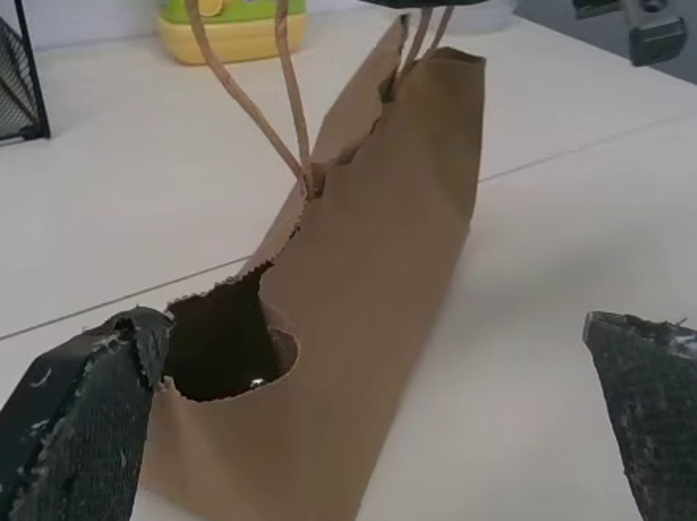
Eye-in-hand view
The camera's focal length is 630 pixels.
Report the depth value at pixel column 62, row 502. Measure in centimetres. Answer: 6.4 centimetres.
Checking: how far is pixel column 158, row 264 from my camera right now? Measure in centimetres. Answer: 34.7 centimetres.
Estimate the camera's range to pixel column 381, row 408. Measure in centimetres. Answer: 26.4 centimetres.
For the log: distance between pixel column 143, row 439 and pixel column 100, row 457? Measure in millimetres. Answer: 18 millimetres.
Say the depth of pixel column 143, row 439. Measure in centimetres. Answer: 9.2 centimetres.
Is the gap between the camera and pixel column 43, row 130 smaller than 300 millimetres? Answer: No.
